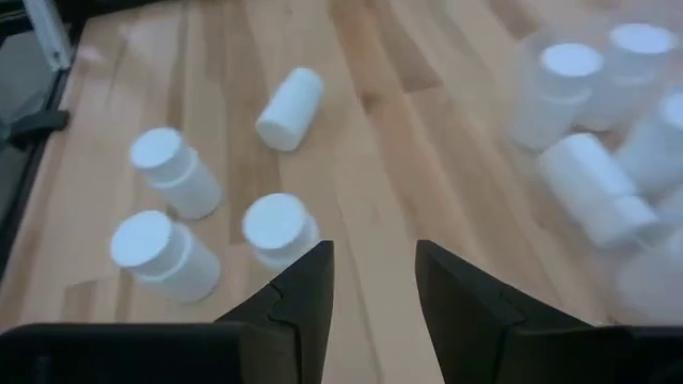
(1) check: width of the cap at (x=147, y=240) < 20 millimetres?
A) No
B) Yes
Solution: A
